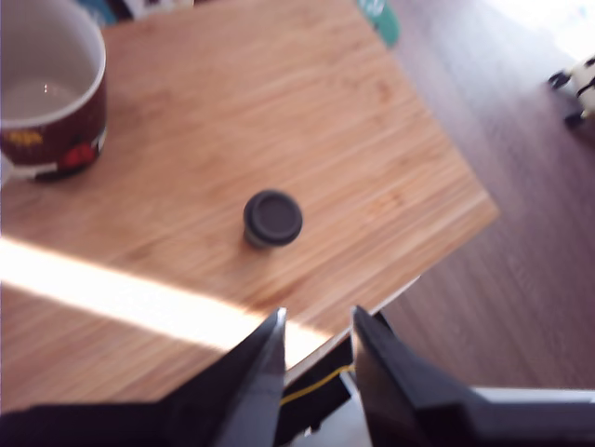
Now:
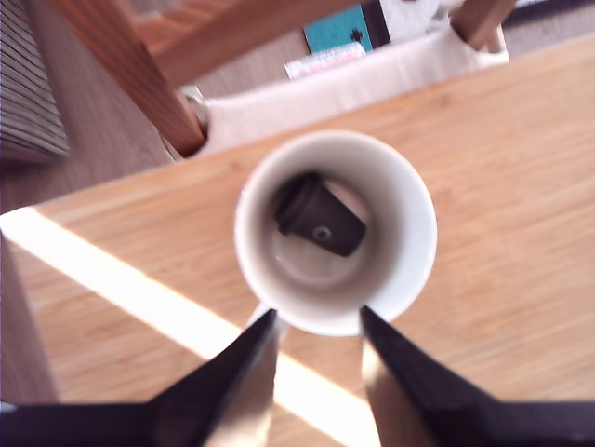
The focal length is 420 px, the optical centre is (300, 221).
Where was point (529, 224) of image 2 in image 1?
[243, 109]
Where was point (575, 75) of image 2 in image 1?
out of view
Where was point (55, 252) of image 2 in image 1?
out of view
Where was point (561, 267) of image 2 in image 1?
[276, 139]
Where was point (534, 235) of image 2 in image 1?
[248, 117]
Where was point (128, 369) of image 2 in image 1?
out of view
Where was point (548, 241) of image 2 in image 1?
[260, 121]
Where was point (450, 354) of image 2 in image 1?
[198, 221]
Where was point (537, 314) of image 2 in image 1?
[266, 177]
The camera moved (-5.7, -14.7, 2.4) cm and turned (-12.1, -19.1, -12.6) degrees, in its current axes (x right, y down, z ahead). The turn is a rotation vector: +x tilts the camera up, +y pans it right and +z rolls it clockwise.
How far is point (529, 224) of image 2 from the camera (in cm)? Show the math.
Same point in image 1: (243, 109)
Lens distortion: small
With the camera's turn undone = (243, 109) rotated by (12.1, 19.1, 12.6) degrees = (425, 8)
Disparity in y = 8 − 224 = -216 px
Pixels from centre = 8 − 221 = -213 px
Depth = (focal length × move down − pixels from centre × move ahead) ÷ disparity = (420 × (-14.7) − (-213) × 2.4) ÷ (-216) = (-6174 − (-511.2)) ÷ (-216) = -5662.8 ÷ (-216) = 26.2 cm
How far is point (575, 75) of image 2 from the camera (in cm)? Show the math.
Same point in image 1: out of view, so can't triangulate
Depth ≈ 27.0 cm
